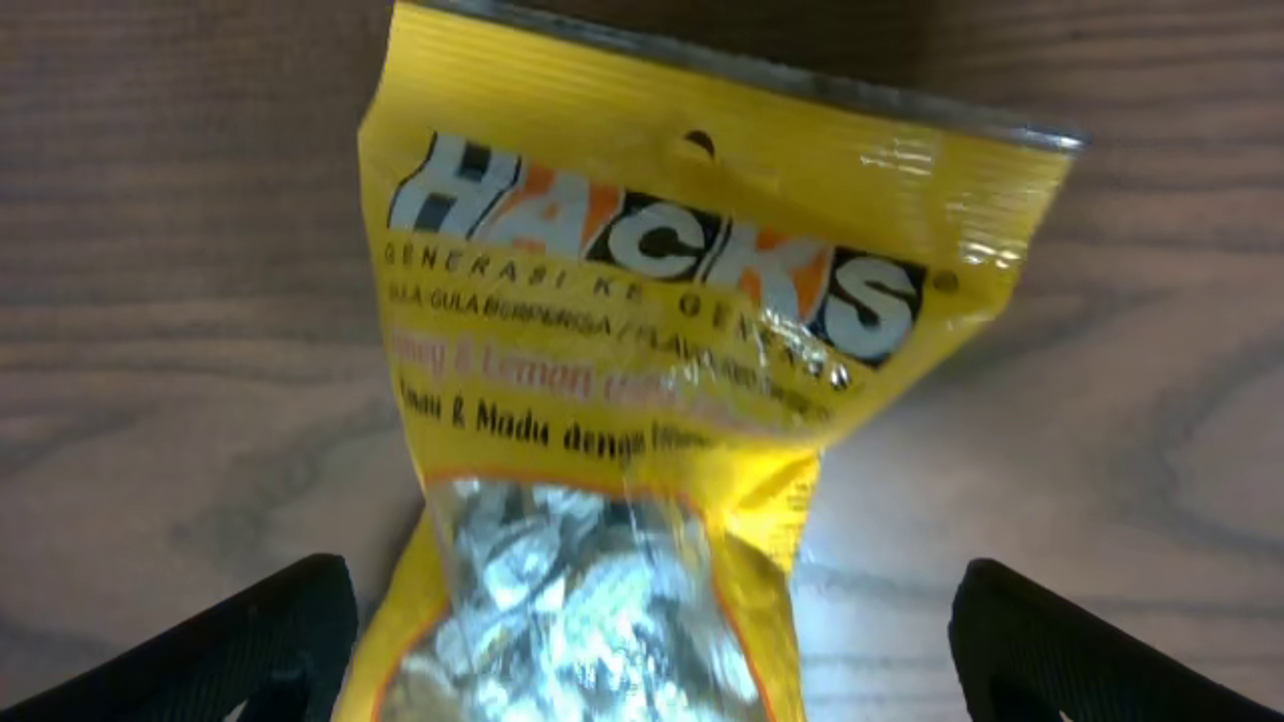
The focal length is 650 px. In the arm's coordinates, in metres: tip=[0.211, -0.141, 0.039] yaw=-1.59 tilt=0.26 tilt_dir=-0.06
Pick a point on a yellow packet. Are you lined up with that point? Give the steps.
Yellow packet: pixel (703, 237)
Spot straight below the gripper: (640, 549)
Gap right in the picture ≈ 0.009 m
Gap up in the picture ≈ 0.051 m
Picture right, in the arm's axes = (cos(yaw), sin(yaw)) = (cos(-1.59), sin(-1.59)) = (-0.019, -1.000)
Picture up, in the arm's axes = (-sin(yaw), cos(yaw)) = (1.000, -0.019)
Move = gap right × picture right + gap up × picture up = 0.009 × (-0.019, -1.000) + 0.051 × (1.000, -0.019) = (0.051, -0.010) m
Goal = tip + move = (0.211, -0.141) + (0.051, -0.010) = (0.262, -0.151) m
Length of the move = √(0.051² + (-0.010)²) = 0.052 m
Lined up (within 0.02 m)? 0.052 ≥ 0.02, so no
